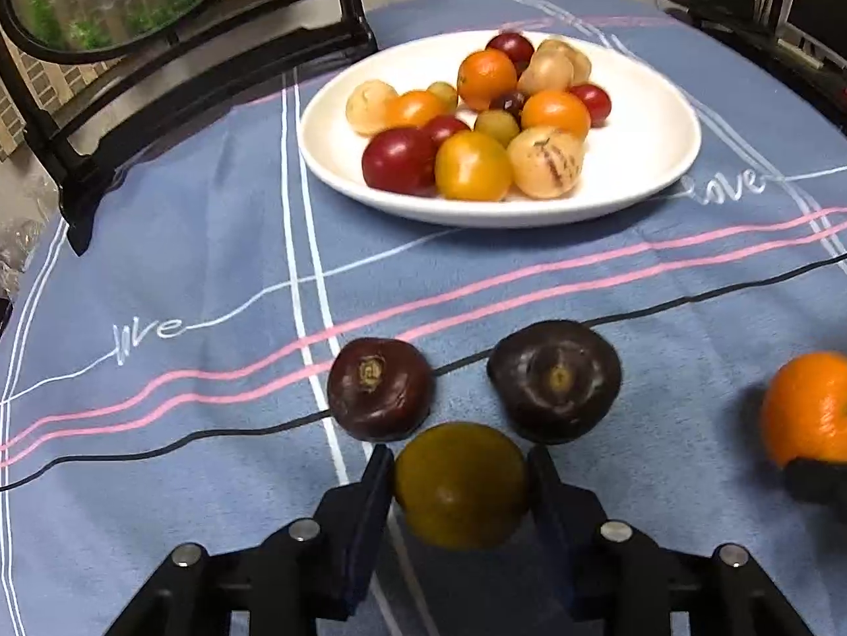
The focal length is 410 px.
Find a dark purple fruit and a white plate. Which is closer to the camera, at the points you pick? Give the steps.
Dark purple fruit: pixel (555, 376), depth ≈ 13.9 cm
White plate: pixel (647, 144), depth ≈ 21.3 cm
Compare the depths: 13.9 < 21.3
Closer: dark purple fruit
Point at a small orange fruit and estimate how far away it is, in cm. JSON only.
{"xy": [485, 72], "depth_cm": 21.8}
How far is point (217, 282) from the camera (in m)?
0.20
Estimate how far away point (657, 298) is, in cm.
17.0
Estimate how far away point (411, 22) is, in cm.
36.0
